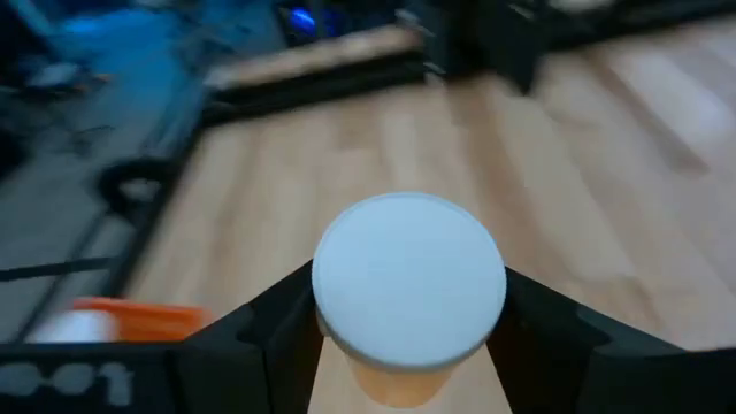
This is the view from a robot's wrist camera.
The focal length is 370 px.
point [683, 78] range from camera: 35 cm
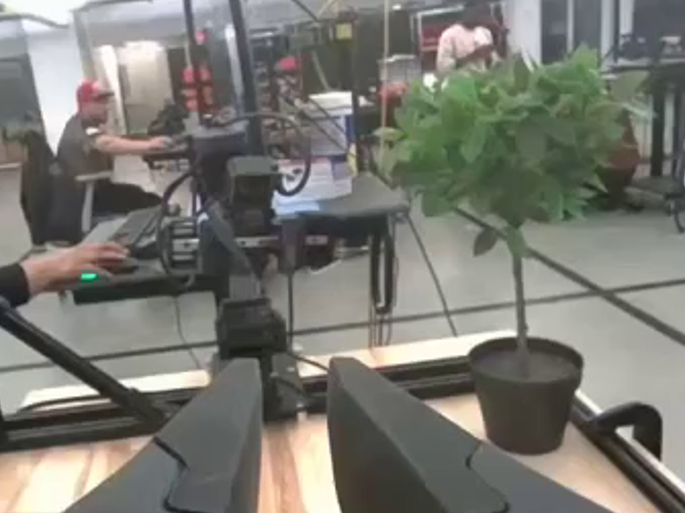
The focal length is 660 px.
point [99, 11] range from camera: 394 cm
